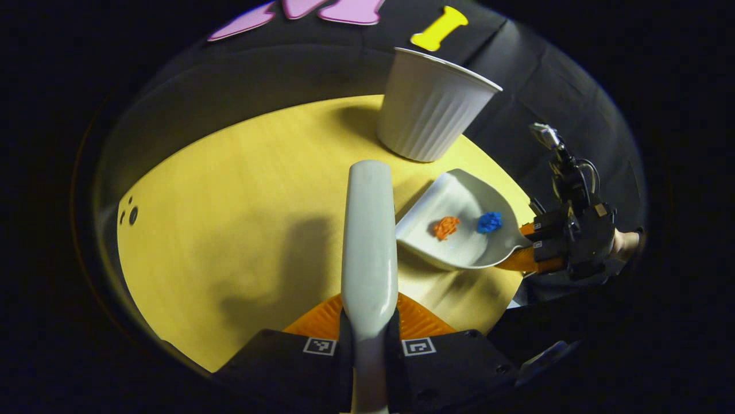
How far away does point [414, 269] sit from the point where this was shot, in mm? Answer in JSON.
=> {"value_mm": 266}
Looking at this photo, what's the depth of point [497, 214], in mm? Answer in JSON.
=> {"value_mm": 288}
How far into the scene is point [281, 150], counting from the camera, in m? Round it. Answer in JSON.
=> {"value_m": 0.34}
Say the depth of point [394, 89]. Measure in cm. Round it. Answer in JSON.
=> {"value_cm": 27}
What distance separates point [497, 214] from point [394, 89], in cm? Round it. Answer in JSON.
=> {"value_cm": 33}
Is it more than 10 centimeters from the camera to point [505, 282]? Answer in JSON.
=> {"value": true}
